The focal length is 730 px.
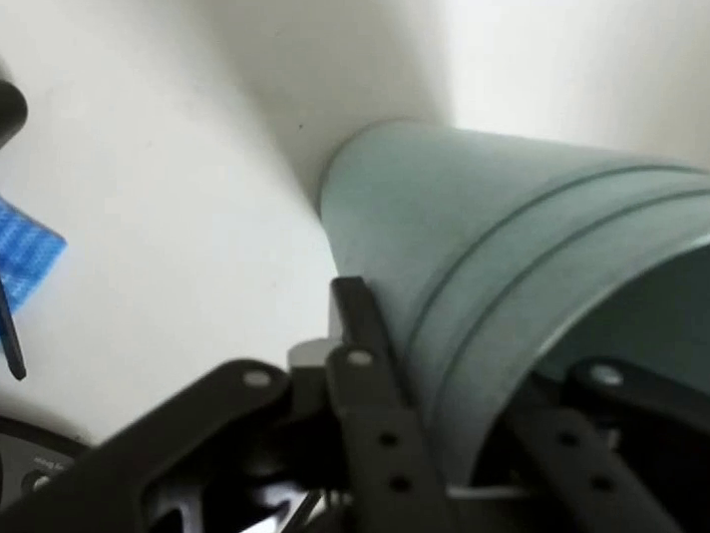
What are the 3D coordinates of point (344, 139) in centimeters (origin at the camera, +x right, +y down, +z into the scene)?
(-0.4, -4.5, 25.8)

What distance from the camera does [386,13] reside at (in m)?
0.244

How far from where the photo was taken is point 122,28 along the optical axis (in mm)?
223

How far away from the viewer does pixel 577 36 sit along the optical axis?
26.5cm

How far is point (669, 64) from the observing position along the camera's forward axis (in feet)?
0.915

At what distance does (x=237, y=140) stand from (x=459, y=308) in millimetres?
143

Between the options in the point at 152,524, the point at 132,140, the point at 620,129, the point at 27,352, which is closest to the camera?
the point at 152,524

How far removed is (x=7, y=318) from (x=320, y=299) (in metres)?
0.115

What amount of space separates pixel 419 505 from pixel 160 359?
20.6cm

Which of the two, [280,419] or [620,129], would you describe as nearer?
[280,419]

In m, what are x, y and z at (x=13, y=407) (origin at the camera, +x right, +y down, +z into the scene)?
(-0.131, 0.054, 0.267)

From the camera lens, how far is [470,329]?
0.122 meters

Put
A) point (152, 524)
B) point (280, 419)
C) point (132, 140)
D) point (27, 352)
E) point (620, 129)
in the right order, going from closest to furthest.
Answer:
point (152, 524) → point (280, 419) → point (132, 140) → point (27, 352) → point (620, 129)

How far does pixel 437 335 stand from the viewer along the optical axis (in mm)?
129

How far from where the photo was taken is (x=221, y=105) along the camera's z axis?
0.242 meters

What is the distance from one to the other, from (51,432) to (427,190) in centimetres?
18.9

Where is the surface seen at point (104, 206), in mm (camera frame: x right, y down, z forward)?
(-87, -21, 245)

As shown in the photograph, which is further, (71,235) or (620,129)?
(620,129)

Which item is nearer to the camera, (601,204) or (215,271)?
(601,204)

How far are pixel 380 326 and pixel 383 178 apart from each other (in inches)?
2.61

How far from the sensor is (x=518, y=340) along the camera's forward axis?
0.115 m

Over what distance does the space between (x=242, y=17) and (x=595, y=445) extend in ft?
0.590

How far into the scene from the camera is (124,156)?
0.787 feet
